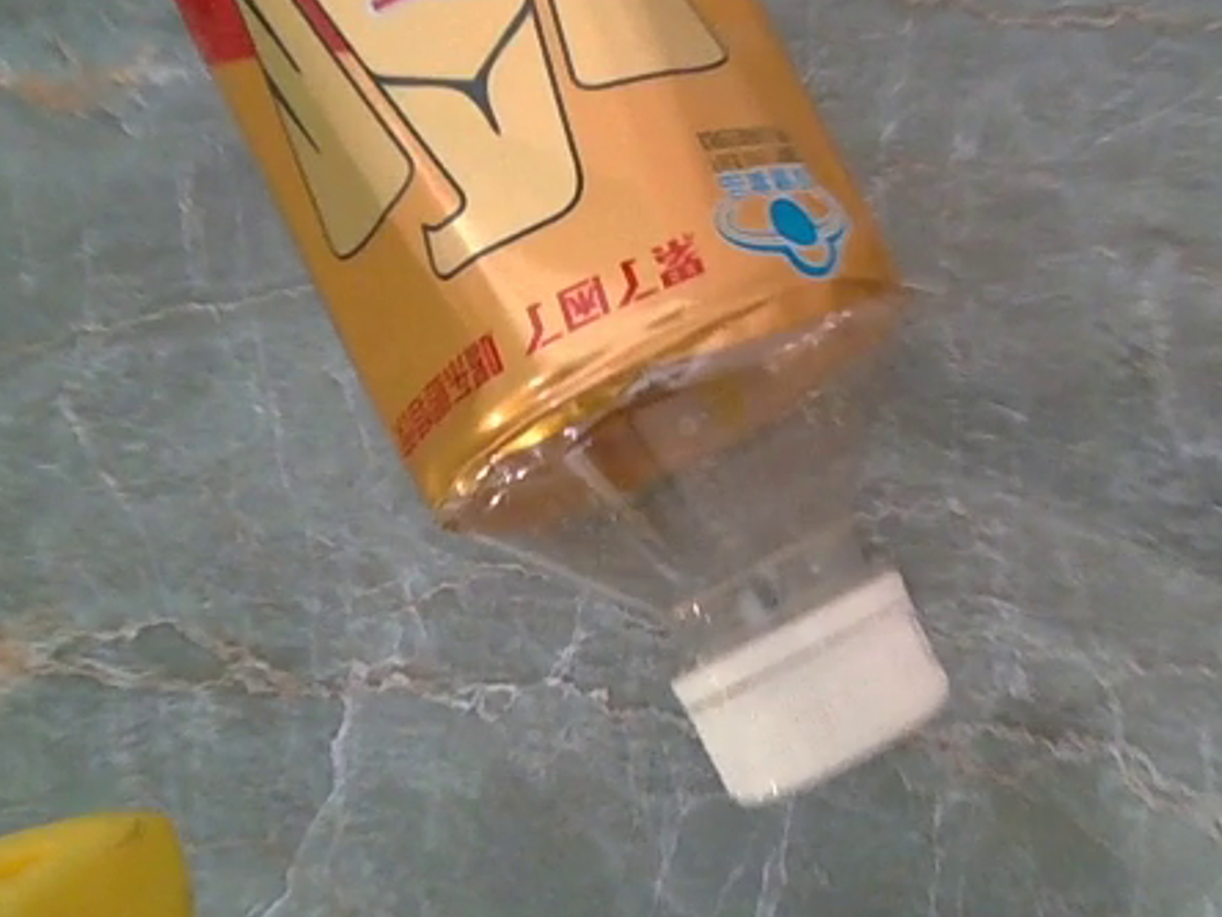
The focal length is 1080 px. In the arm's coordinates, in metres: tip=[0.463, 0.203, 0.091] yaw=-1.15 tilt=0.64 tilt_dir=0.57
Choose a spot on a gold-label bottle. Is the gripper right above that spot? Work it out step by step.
Gold-label bottle: pixel (573, 166)
Going straight down, the gripper lands at: (747, 816)
Error right in the image ≈ -0.016 m
Error up in the image ≈ 0.066 m
Image right, in the arm's axes = (cos(yaw), sin(yaw)) = (cos(-1.15), sin(-1.15)) = (0.408, -0.913)
Image up, in the arm's axes = (-sin(yaw), cos(yaw)) = (0.913, 0.408)
Move = error right · image right + error up · image up = -0.016 · (0.408, -0.913) + 0.066 · (0.913, 0.408) = (0.054, 0.042) m
Target = tip + move = (0.463, 0.203) + (0.054, 0.042) = (0.517, 0.245) m
Length of the move = √(0.054² + 0.042²) = 0.068 m
Lined up (within 0.02 m)? 0.068 ≥ 0.02, so no
